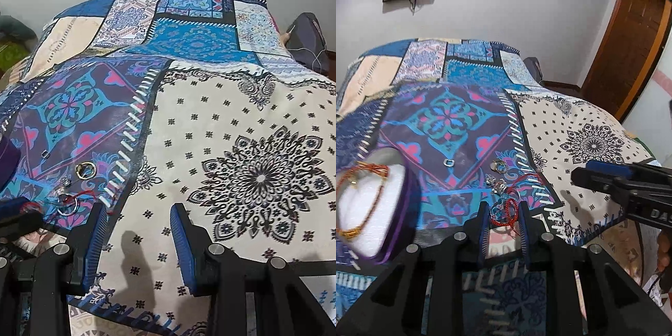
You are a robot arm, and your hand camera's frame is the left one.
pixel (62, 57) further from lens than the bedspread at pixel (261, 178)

Yes.

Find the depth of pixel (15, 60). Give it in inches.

Roughly 47.3 in.

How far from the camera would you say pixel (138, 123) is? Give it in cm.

Roughly 20.3 cm.

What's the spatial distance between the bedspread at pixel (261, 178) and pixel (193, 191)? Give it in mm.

Roughly 54 mm.

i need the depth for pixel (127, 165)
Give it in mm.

Roughly 193 mm.

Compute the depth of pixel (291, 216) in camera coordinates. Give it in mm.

Roughly 105 mm.

